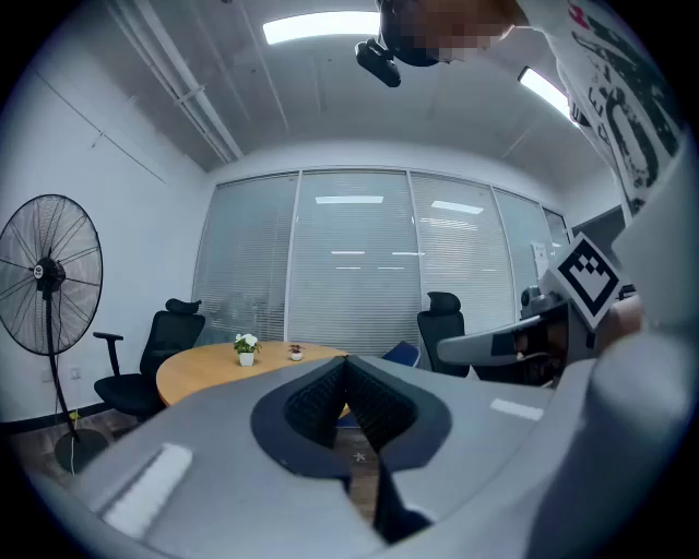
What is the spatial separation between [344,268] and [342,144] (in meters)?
1.440

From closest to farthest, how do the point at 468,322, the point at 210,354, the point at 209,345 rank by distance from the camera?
the point at 210,354, the point at 209,345, the point at 468,322

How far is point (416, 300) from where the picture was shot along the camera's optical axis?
1292mm

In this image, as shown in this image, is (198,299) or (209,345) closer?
(209,345)

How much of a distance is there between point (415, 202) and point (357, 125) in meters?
1.312

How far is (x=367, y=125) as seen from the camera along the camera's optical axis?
162.4 centimetres

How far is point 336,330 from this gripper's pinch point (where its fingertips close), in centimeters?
121.8

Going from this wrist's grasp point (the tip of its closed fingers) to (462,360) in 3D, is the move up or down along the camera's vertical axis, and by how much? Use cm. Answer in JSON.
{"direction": "down", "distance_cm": 2.0}

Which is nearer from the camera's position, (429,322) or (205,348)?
(205,348)

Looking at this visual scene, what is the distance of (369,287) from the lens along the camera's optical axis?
4.319 feet

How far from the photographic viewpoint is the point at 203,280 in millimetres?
1355

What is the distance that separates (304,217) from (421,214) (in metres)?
1.089

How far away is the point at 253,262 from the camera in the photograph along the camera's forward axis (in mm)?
1374

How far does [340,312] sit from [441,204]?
4.707 feet

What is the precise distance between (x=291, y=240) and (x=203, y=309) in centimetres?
111.7

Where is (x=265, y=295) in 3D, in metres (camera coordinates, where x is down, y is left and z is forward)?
(0.157, 0.673, 1.325)

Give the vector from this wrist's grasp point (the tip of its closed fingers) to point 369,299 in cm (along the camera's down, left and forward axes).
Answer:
(12.9, -19.2, 119.2)

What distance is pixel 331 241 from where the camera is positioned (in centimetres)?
138.5

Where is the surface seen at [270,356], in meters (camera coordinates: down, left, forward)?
(0.452, 0.422, 0.836)

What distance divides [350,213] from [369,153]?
32.07 inches

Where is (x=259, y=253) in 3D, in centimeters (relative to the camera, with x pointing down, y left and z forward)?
(-21.1, 77.1, 138.6)

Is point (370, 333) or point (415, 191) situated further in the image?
point (415, 191)

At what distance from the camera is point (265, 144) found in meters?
1.598

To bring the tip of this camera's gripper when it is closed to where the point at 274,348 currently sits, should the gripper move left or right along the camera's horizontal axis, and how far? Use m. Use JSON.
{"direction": "left", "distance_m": 0.478}

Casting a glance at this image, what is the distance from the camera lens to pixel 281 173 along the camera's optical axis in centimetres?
150.1

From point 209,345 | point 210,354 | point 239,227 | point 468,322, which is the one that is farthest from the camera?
point 239,227

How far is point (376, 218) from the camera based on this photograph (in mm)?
1411
